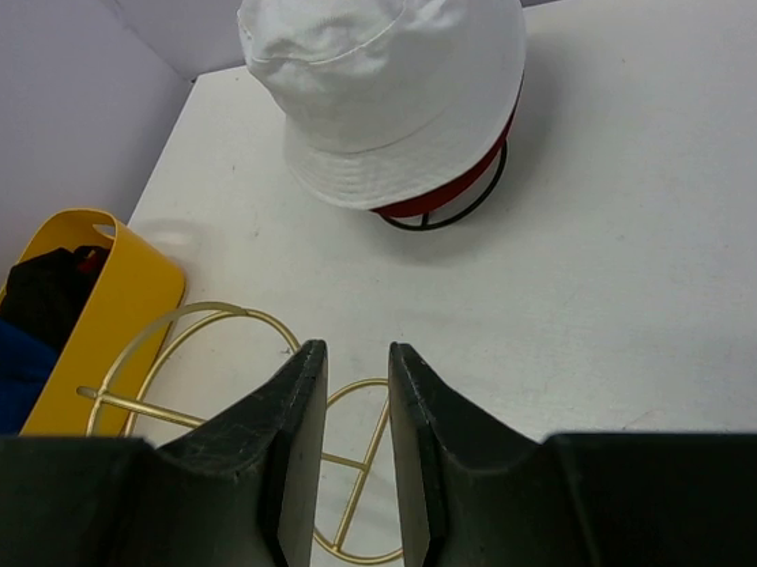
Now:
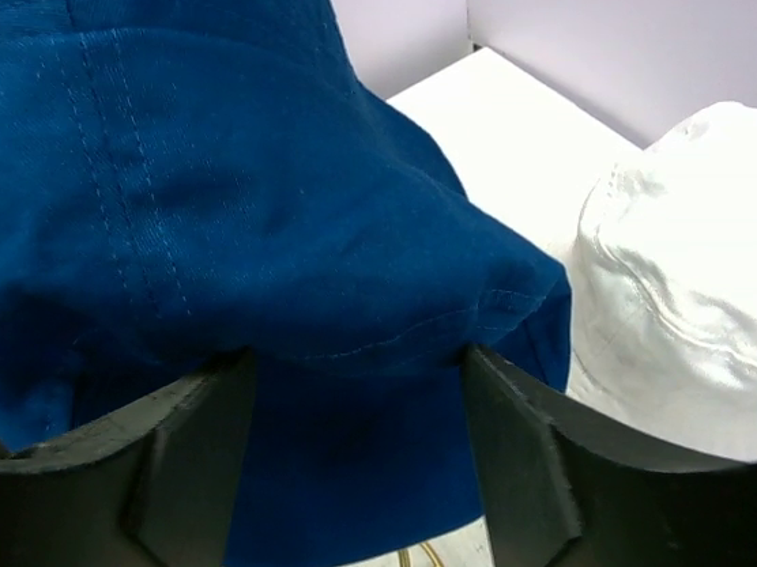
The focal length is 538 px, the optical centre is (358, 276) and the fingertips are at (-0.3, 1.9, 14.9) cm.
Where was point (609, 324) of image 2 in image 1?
[306, 103]
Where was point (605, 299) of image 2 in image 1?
[290, 90]
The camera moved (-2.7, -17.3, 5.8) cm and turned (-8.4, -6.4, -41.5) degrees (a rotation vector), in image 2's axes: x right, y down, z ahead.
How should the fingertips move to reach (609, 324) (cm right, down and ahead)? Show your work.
Match in image 1: (306, 103)
Lens distortion: small
Corrected for the turn = (306, 103) rotated by (8.4, 6.4, 41.5) degrees = (525, 47)
Disparity in y = 47 - 324 = -277 px
Pixels from centre = 47 - 276 = -229 px
Depth = (focal length × move down - pixels from centre × move ahead) / disparity = (538 × (-17.3) - (-229) × 5.8) / (-277) = (-9307.4 - (-1328.2)) / (-277) = -7979.2 / (-277) = 28.8 cm
Right of the camera ≈ 13.6 cm
Down from the camera ≈ 2.6 cm
From the fingertips = (right, down, depth) - fingertips = (13.6, 2.6, 28.8) - (-0.3, 1.9, 14.9) = (13.9, 0.7, 13.9) cm
Between the fingers? no
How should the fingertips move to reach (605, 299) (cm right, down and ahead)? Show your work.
Match in image 1: (290, 90)
Lens distortion: small
Corrected for the turn = (290, 90) rotated by (8.4, 6.4, 41.5) degrees = (522, 25)
Disparity in y = 25 - 299 = -274 px
Pixels from centre = 25 - 276 = -251 px
Depth = (focal length × move down - pixels from centre × move ahead) / disparity = (538 × (-17.3) - (-251) × 5.8) / (-274) = (-9307.4 - (-1455.8)) / (-274) = -7851.6 / (-274) = 28.7 cm
Right of the camera = (x - centre x) × depth / focal length = (605 - 358) × 28.7 / 538 = 13.2 cm
Down from the camera = (y - centre y) × depth / focal length = (299 - 276) × 28.7 / 538 = 1.2 cm
From the fingertips = (right, down, depth) - fingertips = (13.2, 1.2, 28.7) - (-0.3, 1.9, 14.9) = (13.5, -0.7, 13.8) cm
Between the fingers? no
